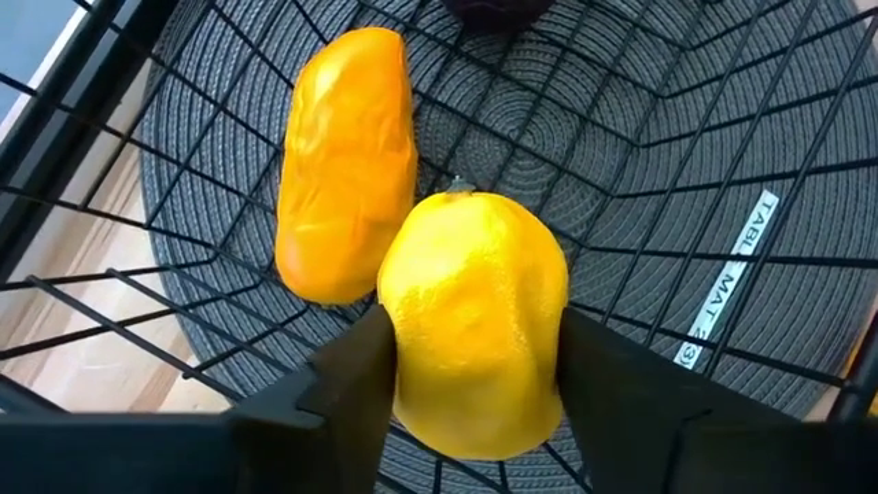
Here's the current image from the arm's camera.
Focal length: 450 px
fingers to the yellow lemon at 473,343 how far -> 1.7 cm
